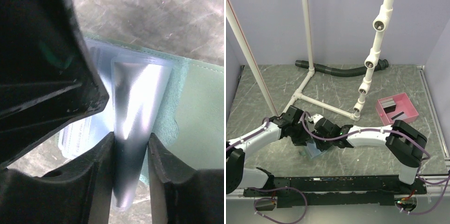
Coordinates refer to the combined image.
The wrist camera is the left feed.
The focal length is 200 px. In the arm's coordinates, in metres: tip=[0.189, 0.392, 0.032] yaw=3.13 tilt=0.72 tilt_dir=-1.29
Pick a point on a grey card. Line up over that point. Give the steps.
Grey card: at (136, 93)
Where the gripper would land: (131, 136)
Error right in the image ≈ 0.009 m
Error up in the image ≈ 0.034 m
Image right, in the arm's axes = (cos(yaw), sin(yaw)) = (cos(3.13), sin(3.13)) = (-1.000, 0.012)
Image up, in the arm's axes = (-sin(yaw), cos(yaw)) = (-0.012, -1.000)
Move = error right × image right + error up × image up = 0.009 × (-1.000, 0.012) + 0.034 × (-0.012, -1.000) = (-0.009, -0.034) m
Target = tip + move = (0.189, 0.392) + (-0.009, -0.034) = (0.180, 0.358) m
Length of the move = √((-0.009)² + (-0.034)²) = 0.035 m
Lined up to begin with (within 0.02 m)? 0.035 ≥ 0.02, so no
